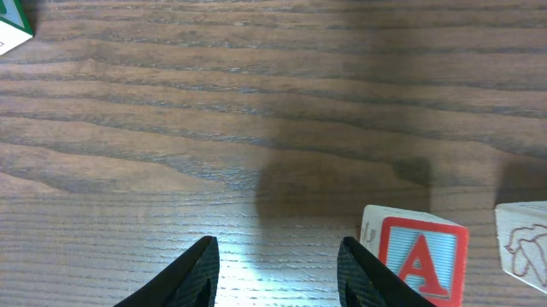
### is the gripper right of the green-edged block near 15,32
yep

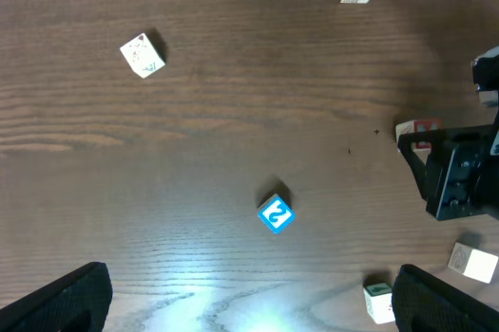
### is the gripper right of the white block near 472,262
nope

